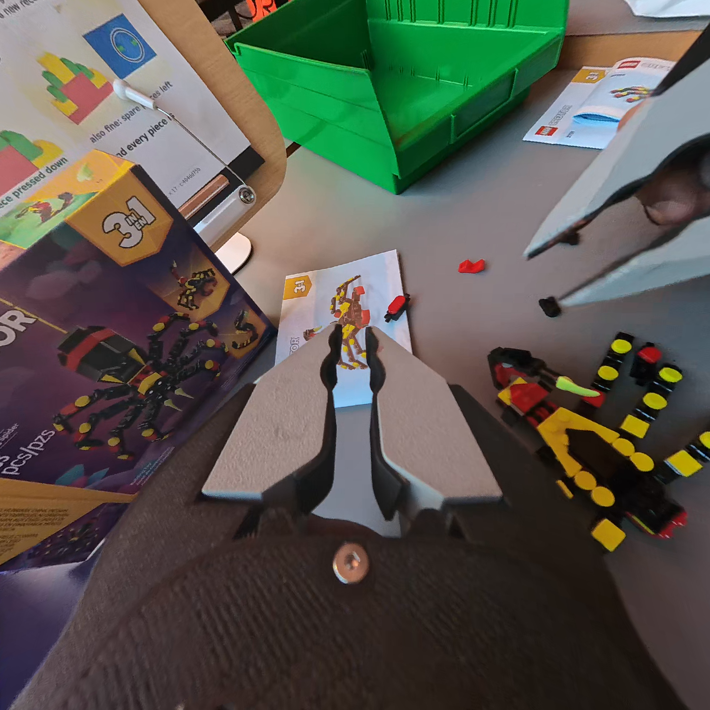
Checking point (185,67) against point (118,280), the one with less depth is point (118,280).
Compared with point (425,705), point (85,407) is farther from the lens by 0.116 m.
The depth of point (586,152) is 0.259 m.
Point (347,531) sits 0.166 m from the camera.
The distance separating point (85,407) and point (118,280) is roughly 0.069 m.
